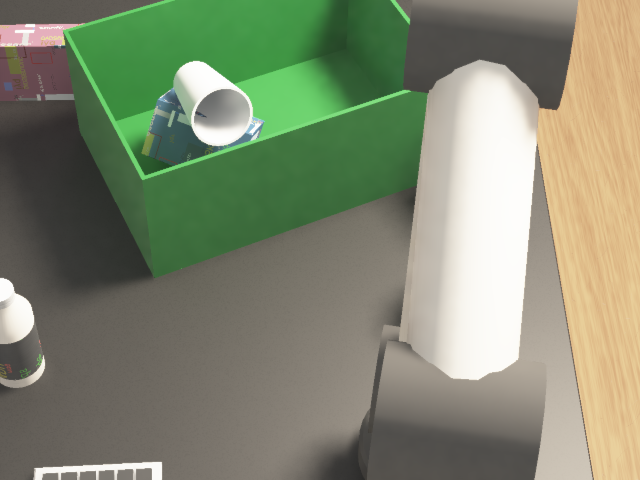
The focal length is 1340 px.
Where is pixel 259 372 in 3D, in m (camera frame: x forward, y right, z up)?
(1.475, -0.067, -0.146)

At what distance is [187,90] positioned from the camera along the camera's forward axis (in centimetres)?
152.6

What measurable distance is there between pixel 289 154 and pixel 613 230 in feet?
4.76

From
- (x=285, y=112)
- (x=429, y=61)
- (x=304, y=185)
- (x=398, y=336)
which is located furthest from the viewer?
(x=285, y=112)

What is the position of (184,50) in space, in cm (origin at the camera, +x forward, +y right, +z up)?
(167.5, -16.9, 23.7)

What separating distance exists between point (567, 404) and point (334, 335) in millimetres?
267

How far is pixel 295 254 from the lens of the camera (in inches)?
62.26

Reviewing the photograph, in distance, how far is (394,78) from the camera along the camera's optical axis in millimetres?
1686

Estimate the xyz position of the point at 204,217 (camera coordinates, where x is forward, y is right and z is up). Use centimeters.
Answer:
(151.5, -13.0, 2.5)

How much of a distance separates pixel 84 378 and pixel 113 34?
42.1 centimetres

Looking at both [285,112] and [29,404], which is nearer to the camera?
[29,404]

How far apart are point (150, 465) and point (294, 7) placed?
63.6 centimetres

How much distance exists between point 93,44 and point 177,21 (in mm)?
108

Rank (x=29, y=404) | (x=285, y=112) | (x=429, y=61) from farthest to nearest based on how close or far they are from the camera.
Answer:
(x=285, y=112)
(x=29, y=404)
(x=429, y=61)

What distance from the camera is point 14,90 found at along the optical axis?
5.641 ft

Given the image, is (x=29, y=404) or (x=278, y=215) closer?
(x=29, y=404)

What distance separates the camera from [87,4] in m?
1.86

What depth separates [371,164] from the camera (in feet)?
5.19

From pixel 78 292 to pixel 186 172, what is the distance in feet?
0.69

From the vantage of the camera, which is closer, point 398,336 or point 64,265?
point 398,336

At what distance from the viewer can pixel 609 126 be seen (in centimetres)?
299.1

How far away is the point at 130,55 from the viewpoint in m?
1.64

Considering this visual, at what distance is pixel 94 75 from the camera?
1638 mm
